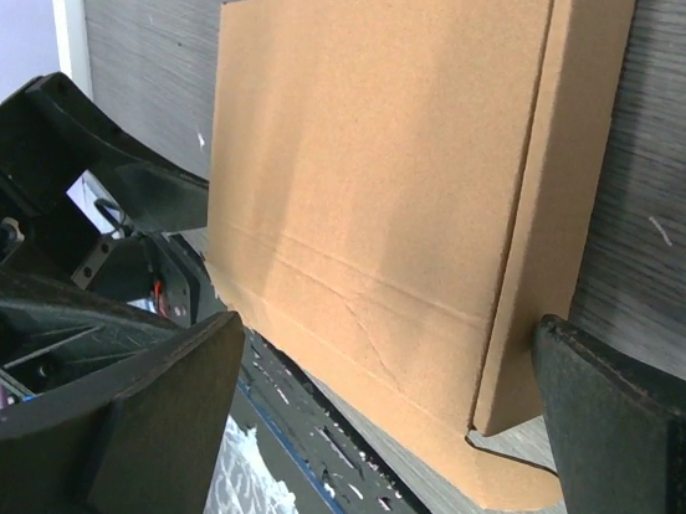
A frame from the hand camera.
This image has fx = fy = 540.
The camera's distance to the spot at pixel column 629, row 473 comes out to eight centimetres.
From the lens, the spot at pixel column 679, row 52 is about thirteen centimetres away.
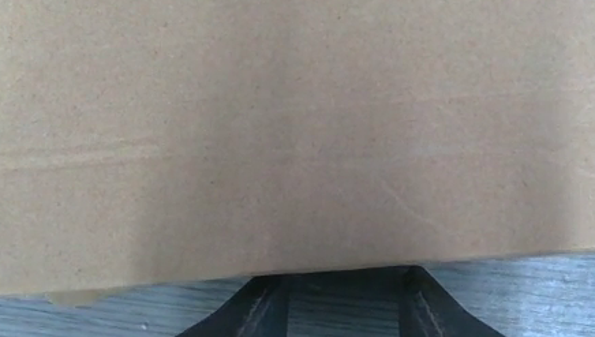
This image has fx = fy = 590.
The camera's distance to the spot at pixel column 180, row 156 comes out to thirteen centimetres.
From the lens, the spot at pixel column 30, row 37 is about thirteen centimetres away.
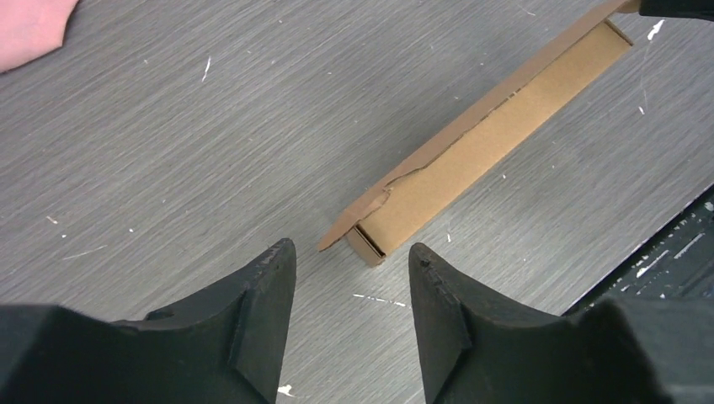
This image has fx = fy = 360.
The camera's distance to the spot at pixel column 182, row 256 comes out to thirty-one centimetres.
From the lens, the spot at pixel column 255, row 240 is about thirty-two centimetres away.
